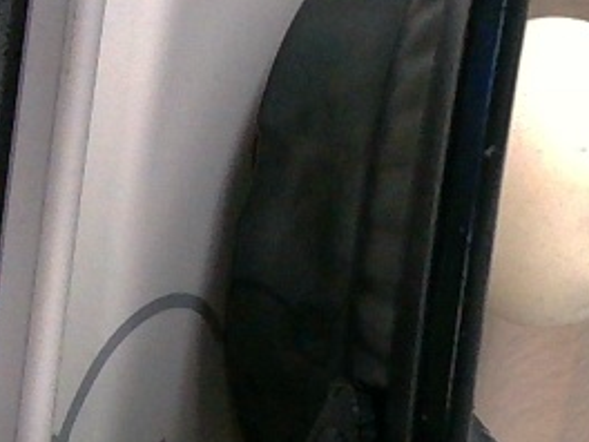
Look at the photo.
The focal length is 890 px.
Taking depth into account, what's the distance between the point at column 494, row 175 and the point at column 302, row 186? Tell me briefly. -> About 6.3 cm apart.
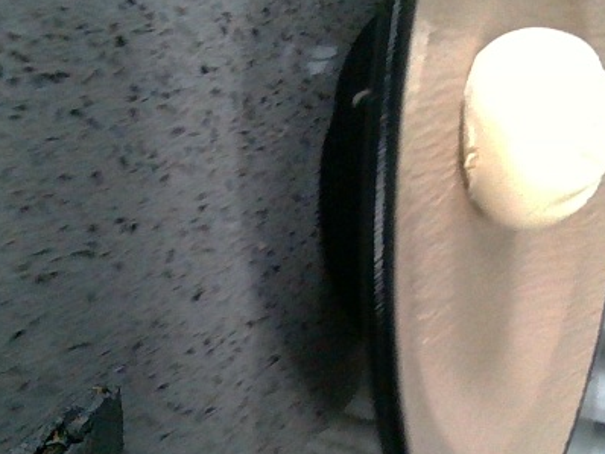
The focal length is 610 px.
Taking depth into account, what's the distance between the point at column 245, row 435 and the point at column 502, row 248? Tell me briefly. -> About 12.6 cm apart.
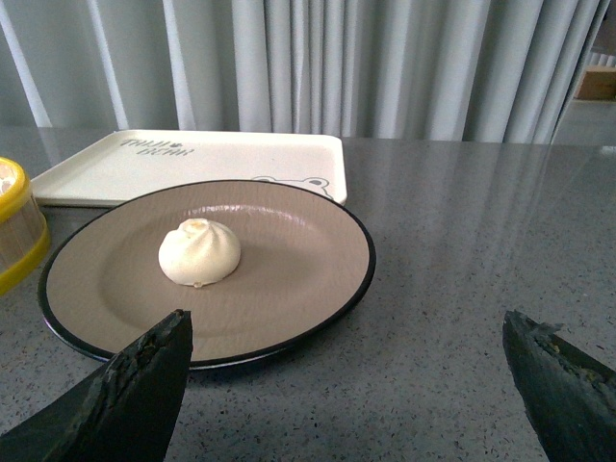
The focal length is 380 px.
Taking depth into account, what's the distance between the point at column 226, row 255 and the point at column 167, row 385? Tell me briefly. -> About 19.1 cm apart.
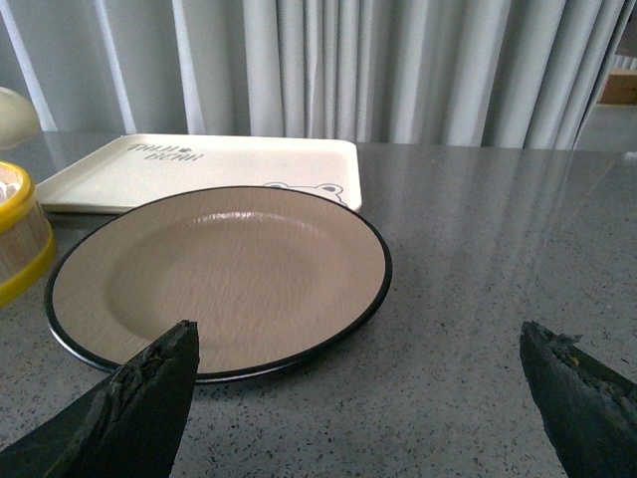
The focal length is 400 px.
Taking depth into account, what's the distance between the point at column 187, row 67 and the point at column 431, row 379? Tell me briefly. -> About 60.7 cm apart.
